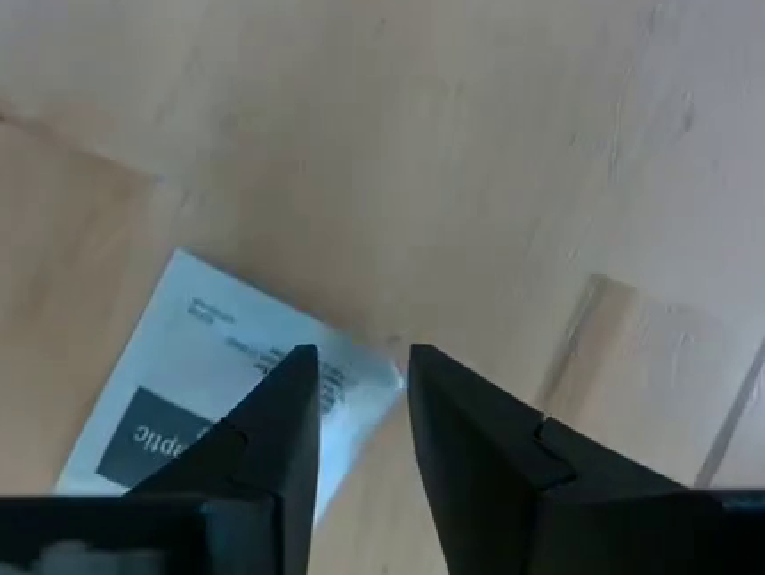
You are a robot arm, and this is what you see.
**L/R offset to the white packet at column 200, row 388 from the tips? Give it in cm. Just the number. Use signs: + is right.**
-3.4

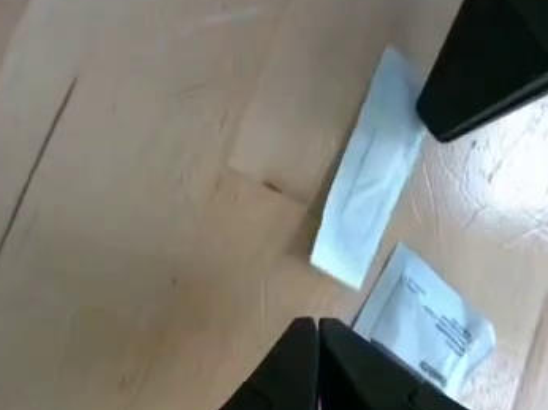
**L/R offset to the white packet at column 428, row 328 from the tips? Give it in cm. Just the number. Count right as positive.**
+3.2

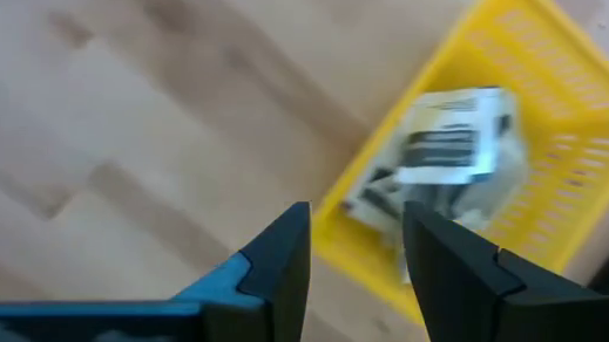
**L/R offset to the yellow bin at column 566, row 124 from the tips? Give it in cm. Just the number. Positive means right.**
+12.8

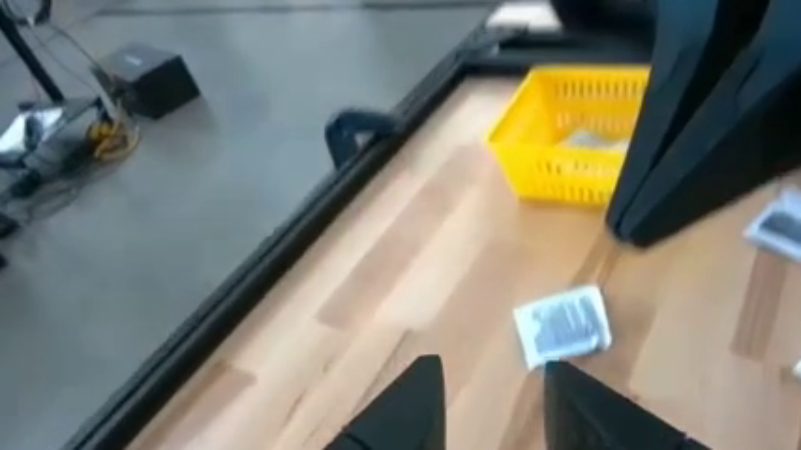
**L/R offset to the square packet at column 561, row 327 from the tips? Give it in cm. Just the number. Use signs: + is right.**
+6.1

